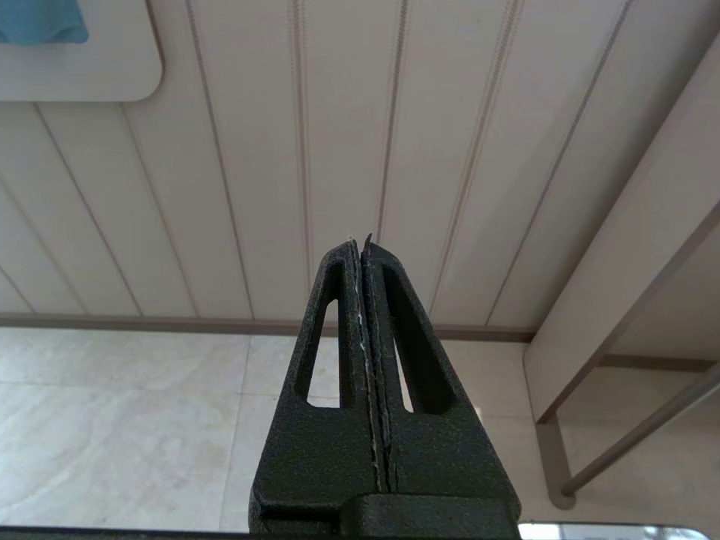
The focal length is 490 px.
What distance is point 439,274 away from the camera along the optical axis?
3.054 ft

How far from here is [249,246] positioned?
0.853 meters

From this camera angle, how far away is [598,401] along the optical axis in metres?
1.033

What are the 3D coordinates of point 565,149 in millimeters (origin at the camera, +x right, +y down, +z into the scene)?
(276, -163, 685)

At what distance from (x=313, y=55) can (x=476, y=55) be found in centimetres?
19.2

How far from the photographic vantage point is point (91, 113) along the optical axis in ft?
1.971

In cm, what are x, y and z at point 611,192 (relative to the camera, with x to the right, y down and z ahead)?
(36.8, -11.4, 74.8)

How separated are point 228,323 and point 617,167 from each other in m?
0.794

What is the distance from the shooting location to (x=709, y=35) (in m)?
0.563

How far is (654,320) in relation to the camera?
0.955 m

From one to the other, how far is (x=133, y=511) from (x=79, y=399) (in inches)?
10.70

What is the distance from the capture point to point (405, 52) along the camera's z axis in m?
0.572

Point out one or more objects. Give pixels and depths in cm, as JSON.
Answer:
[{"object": "tiled floor", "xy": [59, 420], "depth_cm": 92.9}, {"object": "panelled wall", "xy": [285, 150], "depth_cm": 67.9}]

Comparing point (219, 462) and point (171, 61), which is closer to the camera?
point (171, 61)

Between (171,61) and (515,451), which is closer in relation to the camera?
(171,61)

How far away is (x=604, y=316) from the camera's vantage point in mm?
746

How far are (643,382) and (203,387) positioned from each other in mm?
941
